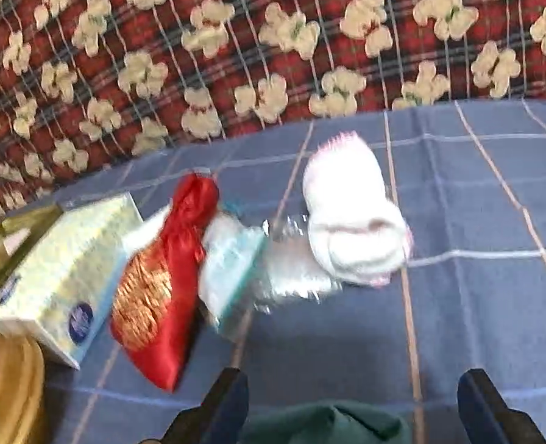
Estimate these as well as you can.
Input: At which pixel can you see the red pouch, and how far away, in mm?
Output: 164,276, 186 millimetres
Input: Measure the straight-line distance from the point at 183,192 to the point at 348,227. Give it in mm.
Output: 97
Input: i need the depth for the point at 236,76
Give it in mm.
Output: 458
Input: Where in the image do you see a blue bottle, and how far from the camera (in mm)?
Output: not in frame
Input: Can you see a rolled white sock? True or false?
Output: true
